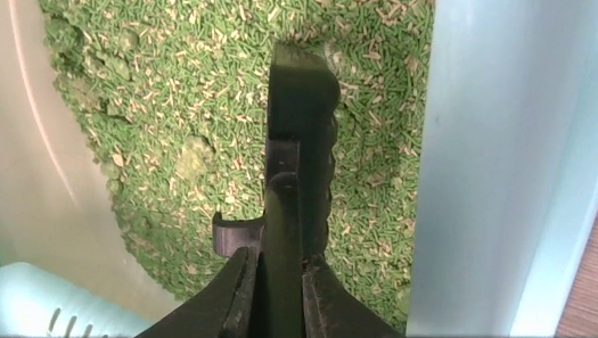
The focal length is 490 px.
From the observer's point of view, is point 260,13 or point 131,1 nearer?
point 260,13

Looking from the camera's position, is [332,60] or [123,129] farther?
[123,129]

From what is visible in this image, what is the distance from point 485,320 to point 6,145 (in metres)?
0.31

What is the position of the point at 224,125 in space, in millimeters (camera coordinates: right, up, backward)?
(-46, 27, -309)

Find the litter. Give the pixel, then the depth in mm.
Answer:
(174,33), 300 mm

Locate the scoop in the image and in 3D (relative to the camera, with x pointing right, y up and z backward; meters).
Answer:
[302, 101], at (0.001, 0.023, -0.175)

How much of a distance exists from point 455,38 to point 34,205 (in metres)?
0.33

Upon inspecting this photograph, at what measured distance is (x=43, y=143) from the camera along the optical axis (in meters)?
0.34

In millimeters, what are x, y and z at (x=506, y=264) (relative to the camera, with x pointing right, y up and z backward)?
(51, -24, -121)

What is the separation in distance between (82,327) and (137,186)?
11.1cm

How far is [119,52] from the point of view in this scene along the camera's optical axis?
1.043 feet

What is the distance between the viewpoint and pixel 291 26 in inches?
10.49

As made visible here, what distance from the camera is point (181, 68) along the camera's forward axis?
0.31 m

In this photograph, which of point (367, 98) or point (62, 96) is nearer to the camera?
point (367, 98)

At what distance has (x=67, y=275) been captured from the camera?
1.162 feet

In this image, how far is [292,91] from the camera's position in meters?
0.17

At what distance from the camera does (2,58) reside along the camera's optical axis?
12.07 inches

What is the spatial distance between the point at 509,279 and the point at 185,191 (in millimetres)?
254

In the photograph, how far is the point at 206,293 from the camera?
0.10 metres
